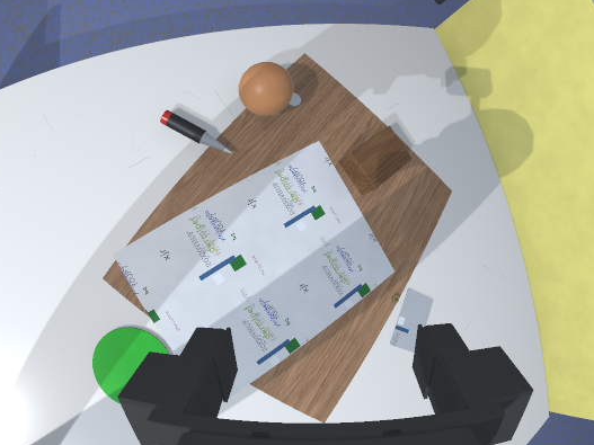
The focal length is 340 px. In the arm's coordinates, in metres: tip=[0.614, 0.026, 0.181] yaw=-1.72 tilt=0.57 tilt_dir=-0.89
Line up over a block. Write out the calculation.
Block: at (375, 160)
Spot straight below the gripper: (232, 300)
Gap right in the picture ~ 0.176 m
Gap up in the picture ~ 0.176 m
Picture right, in the arm's axes = (cos(yaw), sin(yaw)) = (cos(-1.72), sin(-1.72)) = (-0.149, -0.989)
Picture up, in the arm's axes = (-sin(yaw), cos(yaw)) = (0.989, -0.149)
Move = gap right * picture right + gap up * picture up = 0.176 * (-0.149, -0.989) + 0.176 * (0.989, -0.149) = (0.148, -0.200) m
Goal = tip + move = (0.614, 0.026) + (0.148, -0.200) = (0.762, -0.174) m
Distance to move = sqrt(0.148**2 + (-0.200)**2) = 0.249 m
Already lined up (within 0.02 m)? 0.249 >= 0.02, so no
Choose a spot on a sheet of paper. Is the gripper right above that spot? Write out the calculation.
Sheet of paper: at (259, 263)
Spot straight below the gripper: (232, 300)
Gap right in the picture ~ 0.033 m
Gap up in the picture ~ 0.044 m
Picture right, in the arm's axes = (cos(yaw), sin(yaw)) = (cos(-1.72), sin(-1.72)) = (-0.149, -0.989)
Picture up, in the arm's axes = (-sin(yaw), cos(yaw)) = (0.989, -0.149)
Move = gap right * picture right + gap up * picture up = 0.033 * (-0.149, -0.989) + 0.044 * (0.989, -0.149) = (0.039, -0.039) m
Goal = tip + move = (0.614, 0.026) + (0.039, -0.039) = (0.653, -0.013) m
Distance to move = sqrt(0.039**2 + (-0.039)**2) = 0.055 m
Lined up (within 0.02 m)? 0.055 >= 0.02, so no
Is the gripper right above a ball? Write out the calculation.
Ball: at (266, 88)
Spot straight below the gripper: (232, 300)
Gap right in the picture ~ 0.019 m
Gap up in the picture ~ 0.236 m
Picture right, in the arm's axes = (cos(yaw), sin(yaw)) = (cos(-1.72), sin(-1.72)) = (-0.149, -0.989)
Picture up, in the arm's axes = (-sin(yaw), cos(yaw)) = (0.989, -0.149)
Move = gap right * picture right + gap up * picture up = 0.019 * (-0.149, -0.989) + 0.236 * (0.989, -0.149) = (0.231, -0.054) m
Goal = tip + move = (0.614, 0.026) + (0.231, -0.054) = (0.845, -0.028) m
Distance to move = sqrt(0.231**2 + (-0.054)**2) = 0.237 m
Lined up (within 0.02 m)? 0.237 >= 0.02, so no
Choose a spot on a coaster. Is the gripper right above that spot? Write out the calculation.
Coaster: at (122, 357)
Spot straight below the gripper: (232, 300)
Gap right in the picture ~ -0.130 m
Gap up in the picture ~ -0.068 m
Picture right, in the arm's axes = (cos(yaw), sin(yaw)) = (cos(-1.72), sin(-1.72)) = (-0.149, -0.989)
Picture up, in the arm's axes = (-sin(yaw), cos(yaw)) = (0.989, -0.149)
Move = gap right * picture right + gap up * picture up = -0.130 * (-0.149, -0.989) + (-0.068) * (0.989, -0.149) = (-0.048, 0.139) m
Goal = tip + move = (0.614, 0.026) + (-0.048, 0.139) = (0.566, 0.165) m
Distance to move = sqrt((-0.048)**2 + 0.139**2) = 0.147 m
Lined up (within 0.02 m)? 0.147 >= 0.02, so no
